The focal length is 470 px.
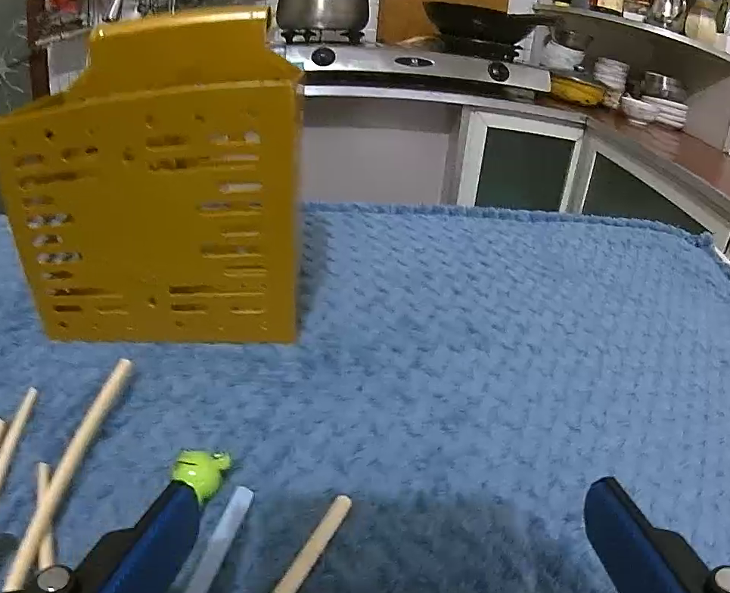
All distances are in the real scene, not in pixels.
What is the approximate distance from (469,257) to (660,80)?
1.44 m

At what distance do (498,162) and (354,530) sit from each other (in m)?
1.07

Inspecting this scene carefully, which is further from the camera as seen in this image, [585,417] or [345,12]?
[345,12]

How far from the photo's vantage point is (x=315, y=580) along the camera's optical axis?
0.13 m

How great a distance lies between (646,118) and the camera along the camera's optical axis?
113.5 centimetres

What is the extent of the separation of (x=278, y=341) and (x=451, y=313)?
100 millimetres

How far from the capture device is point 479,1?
130.8cm

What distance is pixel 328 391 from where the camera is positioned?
0.21 m

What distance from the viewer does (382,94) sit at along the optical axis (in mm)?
967

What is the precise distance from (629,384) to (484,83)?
3.333 ft

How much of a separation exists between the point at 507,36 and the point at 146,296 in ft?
3.93

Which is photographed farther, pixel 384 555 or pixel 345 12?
pixel 345 12

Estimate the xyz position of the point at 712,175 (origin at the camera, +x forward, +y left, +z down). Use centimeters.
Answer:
(69.5, -66.0, -25.4)

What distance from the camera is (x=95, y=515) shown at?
0.470 feet

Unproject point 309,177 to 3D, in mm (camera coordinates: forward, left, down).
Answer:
(1138, 139, -299)

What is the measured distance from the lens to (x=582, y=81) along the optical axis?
115.3cm

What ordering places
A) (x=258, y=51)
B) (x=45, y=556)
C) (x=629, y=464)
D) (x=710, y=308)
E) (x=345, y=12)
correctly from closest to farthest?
1. (x=45, y=556)
2. (x=629, y=464)
3. (x=258, y=51)
4. (x=710, y=308)
5. (x=345, y=12)

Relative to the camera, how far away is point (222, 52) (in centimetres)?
22.1

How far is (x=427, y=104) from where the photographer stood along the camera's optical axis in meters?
1.04

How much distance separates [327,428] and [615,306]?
21.7 cm

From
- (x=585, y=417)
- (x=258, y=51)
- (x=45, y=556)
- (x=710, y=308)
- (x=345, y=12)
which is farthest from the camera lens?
(x=345, y=12)

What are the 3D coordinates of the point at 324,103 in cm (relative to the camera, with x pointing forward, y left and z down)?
(102.2, 9.6, -45.2)

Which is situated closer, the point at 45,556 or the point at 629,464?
the point at 45,556
